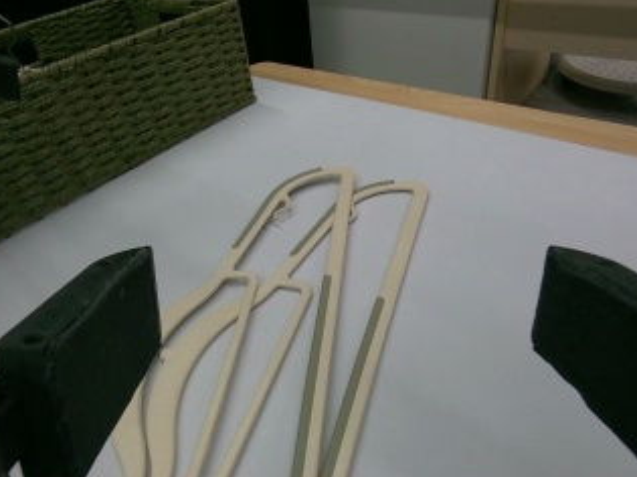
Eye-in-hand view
**Question:** What depth would a depth sensor at the camera report for pixel (168, 59)?
**Answer:** 450 mm.

**Question:** Who is nearer to the camera, pixel (587, 114) or pixel (183, 110)?
**Answer:** Pixel (183, 110).

**Question:** Relative to pixel (243, 55), how far back does pixel (466, 37) sit?
**Answer:** 885 mm.

**Question:** Using depth, how far is pixel (243, 55) from pixel (466, 37)?
**Answer:** 1129 mm.

**Question:** Kindly provide the distance between pixel (146, 209) and pixel (587, 114).
**Answer:** 1715 mm.

**Question:** depth from camera for pixel (146, 209)
**Answer:** 399 mm.

**Question:** how far between pixel (33, 195) and pixel (183, 110)
**Answer:** 174 mm.

